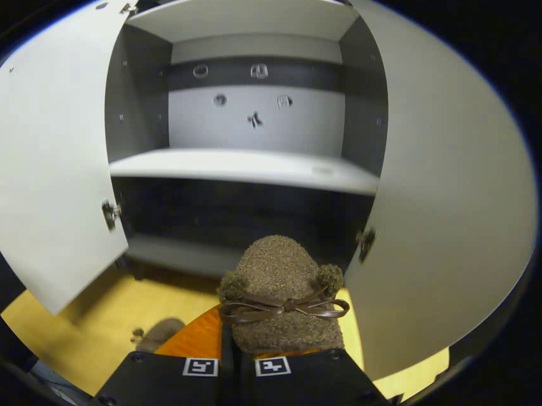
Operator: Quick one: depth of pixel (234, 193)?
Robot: Around 0.579 m.
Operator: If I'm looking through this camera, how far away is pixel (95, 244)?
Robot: Roughly 0.256 m from the viewpoint.
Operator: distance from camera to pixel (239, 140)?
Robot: About 0.518 m.
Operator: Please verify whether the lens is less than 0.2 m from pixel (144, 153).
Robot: no
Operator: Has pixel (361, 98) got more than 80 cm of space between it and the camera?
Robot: no
